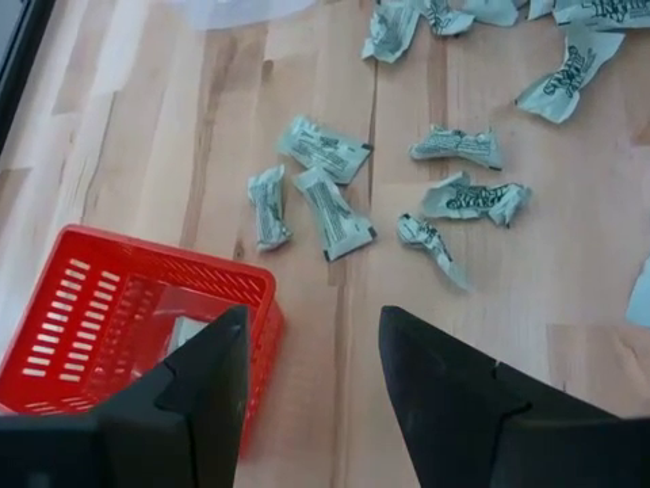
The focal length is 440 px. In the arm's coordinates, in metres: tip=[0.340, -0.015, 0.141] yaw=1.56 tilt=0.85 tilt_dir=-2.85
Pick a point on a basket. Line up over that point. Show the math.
Basket: pixel (130, 334)
Spot straight below the gripper: (382, 394)
Error right in the picture ≈ -0.159 m
Error up in the picture ≈ 0.044 m
Picture right, in the arm's axes = (cos(yaw), sin(yaw)) = (cos(1.56), sin(1.56)) = (0.011, 1.000)
Picture up, in the arm's axes = (-sin(yaw), cos(yaw)) = (-1.000, 0.011)
Move = error right × picture right + error up × picture up = -0.159 × (0.011, 1.000) + 0.044 × (-1.000, 0.011) = (-0.046, -0.159) m
Goal = tip + move = (0.340, -0.015) + (-0.046, -0.159) = (0.294, -0.174) m
Distance to move = √((-0.046)² + (-0.159)²) = 0.166 m
Lined up before moving (within 0.02 m)? 0.166 ≥ 0.02, so no
